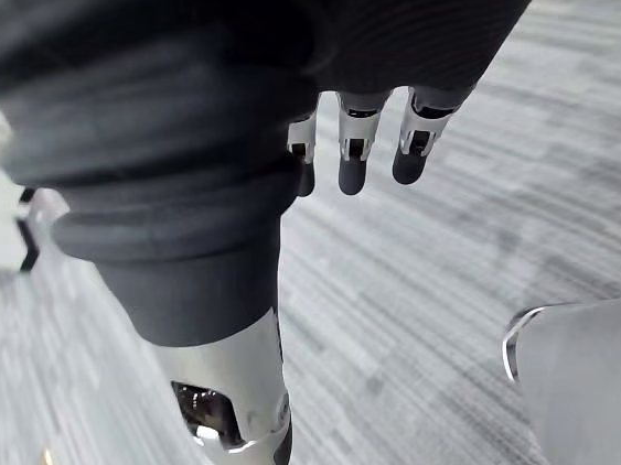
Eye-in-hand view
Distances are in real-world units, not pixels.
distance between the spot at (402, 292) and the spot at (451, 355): 14.0 cm
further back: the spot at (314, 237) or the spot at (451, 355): the spot at (314, 237)
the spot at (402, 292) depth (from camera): 64.8 cm
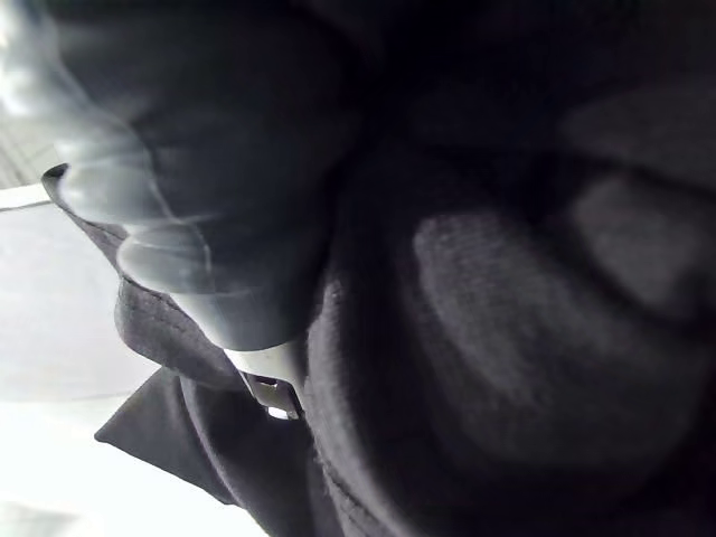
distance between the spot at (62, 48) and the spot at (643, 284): 8.0 cm
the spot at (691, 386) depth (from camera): 5.0 cm
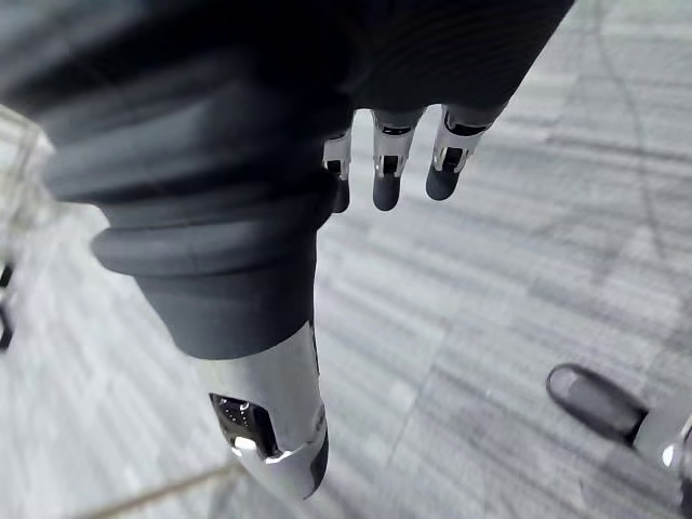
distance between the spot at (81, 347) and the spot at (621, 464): 175.4 cm
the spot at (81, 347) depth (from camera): 138.0 cm
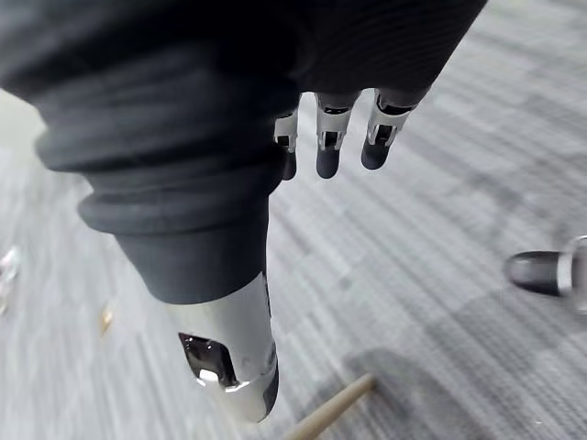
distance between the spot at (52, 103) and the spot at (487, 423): 69.4 cm
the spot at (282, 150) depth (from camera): 6.1 cm
